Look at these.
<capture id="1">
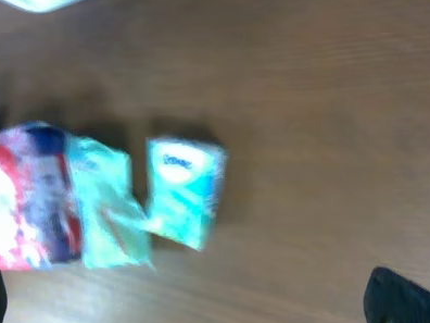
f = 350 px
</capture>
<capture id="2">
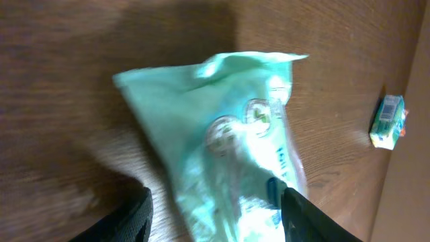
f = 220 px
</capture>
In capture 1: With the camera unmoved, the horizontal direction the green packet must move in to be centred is right.
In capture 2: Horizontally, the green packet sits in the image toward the right.
